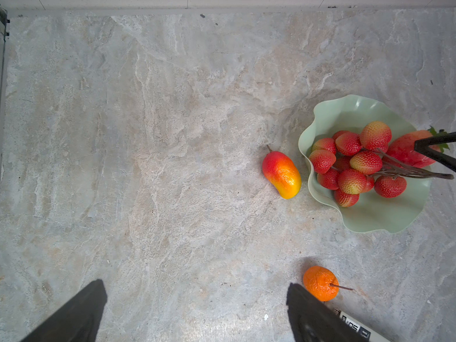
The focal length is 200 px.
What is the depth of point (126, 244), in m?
0.311
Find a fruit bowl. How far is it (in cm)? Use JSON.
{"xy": [347, 112], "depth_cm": 37.4}
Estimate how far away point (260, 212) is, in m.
0.345
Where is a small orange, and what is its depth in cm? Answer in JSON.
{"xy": [320, 277], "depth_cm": 31.9}
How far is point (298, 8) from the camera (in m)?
0.444
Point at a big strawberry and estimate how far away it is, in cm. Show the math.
Pixel: (401, 148)
Edges: (408, 133), (411, 165)
Apparent size = √((411 − 408)² + (165 − 133)²) = 32 px
True size ≈ 5.6 cm
Depth = focal length × true size / apparent size = 200 × 5.6 / 32 = 35.0 cm
